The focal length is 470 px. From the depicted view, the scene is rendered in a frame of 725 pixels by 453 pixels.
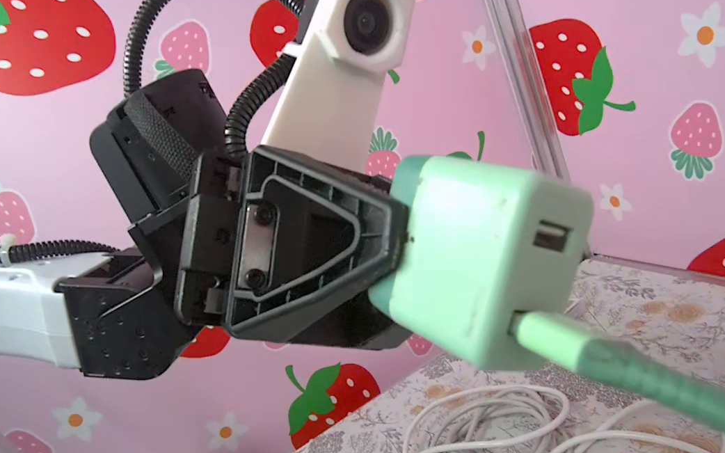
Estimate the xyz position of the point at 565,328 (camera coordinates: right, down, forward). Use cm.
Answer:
(3.9, 1.8, 8.8)

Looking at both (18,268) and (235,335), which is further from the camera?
(18,268)

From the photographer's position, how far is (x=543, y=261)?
0.097 m

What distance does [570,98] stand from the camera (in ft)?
2.508

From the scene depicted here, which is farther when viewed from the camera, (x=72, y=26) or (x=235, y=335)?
(x=72, y=26)

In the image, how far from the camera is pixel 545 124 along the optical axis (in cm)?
81.7

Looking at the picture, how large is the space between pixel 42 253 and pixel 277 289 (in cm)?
22.4

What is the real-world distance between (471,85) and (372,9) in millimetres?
644

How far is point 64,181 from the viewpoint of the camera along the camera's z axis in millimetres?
636

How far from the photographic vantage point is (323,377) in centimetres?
75.8

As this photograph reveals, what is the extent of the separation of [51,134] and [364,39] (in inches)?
23.49

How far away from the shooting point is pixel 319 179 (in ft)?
0.482

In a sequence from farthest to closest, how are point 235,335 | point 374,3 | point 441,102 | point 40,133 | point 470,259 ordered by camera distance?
point 441,102 > point 40,133 > point 374,3 > point 235,335 > point 470,259

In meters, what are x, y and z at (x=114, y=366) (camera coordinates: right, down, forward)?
(-0.146, 0.078, 0.268)

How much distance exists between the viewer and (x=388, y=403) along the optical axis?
0.685 m

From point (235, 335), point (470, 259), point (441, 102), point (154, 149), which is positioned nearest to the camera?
point (470, 259)

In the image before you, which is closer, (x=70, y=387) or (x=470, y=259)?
(x=470, y=259)

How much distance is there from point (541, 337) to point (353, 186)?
6.5 centimetres

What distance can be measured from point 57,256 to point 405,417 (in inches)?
19.09

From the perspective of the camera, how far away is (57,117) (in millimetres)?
630

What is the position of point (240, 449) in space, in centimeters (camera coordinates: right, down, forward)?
(-19.8, 34.0, 72.7)

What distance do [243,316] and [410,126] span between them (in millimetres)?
644

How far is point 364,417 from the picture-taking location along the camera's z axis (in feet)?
2.223
